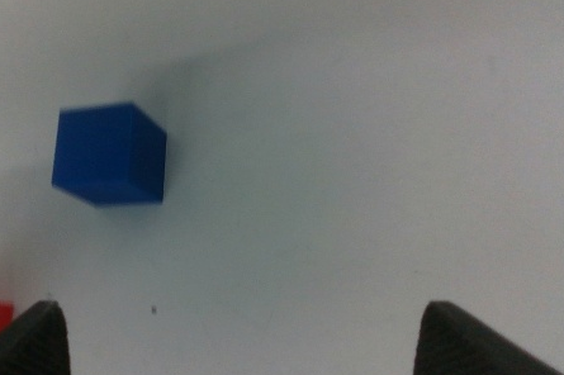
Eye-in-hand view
How far are the tips of the gripper jaws from the blue cube? Round it.
Answer:
0.23 metres.
